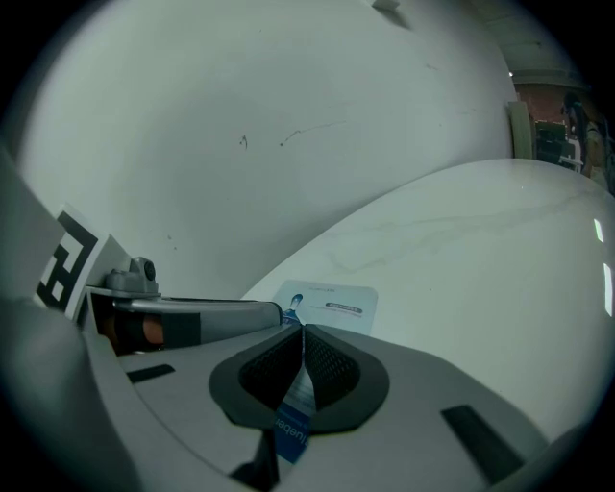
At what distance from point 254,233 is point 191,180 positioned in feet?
0.527

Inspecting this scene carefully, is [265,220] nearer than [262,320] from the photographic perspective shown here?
No

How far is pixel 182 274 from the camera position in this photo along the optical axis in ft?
0.934

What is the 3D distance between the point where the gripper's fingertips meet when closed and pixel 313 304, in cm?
4.2

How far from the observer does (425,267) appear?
0.119 meters

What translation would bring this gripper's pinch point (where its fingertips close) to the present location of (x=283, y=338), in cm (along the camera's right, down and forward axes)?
(-0.6, 0.0, -2.5)

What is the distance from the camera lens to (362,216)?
0.837 feet

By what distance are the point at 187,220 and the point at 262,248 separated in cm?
16.7

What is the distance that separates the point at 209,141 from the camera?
0.638 ft

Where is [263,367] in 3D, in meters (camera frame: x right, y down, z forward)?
(-0.021, 0.058, 0.061)

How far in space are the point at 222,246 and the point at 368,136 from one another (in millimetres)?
378

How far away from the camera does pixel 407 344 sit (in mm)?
79

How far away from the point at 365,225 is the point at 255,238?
21.0 cm

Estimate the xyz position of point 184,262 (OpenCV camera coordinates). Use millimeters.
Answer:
(-275, 23, 276)

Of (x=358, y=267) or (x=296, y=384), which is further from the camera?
(x=358, y=267)

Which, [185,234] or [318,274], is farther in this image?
[185,234]

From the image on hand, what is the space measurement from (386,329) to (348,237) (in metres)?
0.148

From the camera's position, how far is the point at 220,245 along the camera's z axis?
279 mm

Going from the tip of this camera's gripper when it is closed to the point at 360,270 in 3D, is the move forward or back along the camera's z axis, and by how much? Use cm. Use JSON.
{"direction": "forward", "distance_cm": 5.0}

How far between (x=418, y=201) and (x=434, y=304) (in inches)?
8.23

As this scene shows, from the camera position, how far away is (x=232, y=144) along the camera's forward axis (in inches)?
8.14

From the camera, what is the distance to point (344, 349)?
0.065 meters

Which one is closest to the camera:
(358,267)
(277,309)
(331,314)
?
(277,309)

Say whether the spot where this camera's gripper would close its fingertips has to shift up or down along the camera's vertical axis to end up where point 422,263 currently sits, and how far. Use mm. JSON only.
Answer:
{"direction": "up", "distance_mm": 42}

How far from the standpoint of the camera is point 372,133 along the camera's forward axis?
0.771 feet

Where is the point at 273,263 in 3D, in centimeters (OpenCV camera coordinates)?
(-7.0, 2.4, 31.6)

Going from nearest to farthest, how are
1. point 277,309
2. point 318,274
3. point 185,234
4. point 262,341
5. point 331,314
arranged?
1. point 262,341
2. point 277,309
3. point 331,314
4. point 318,274
5. point 185,234
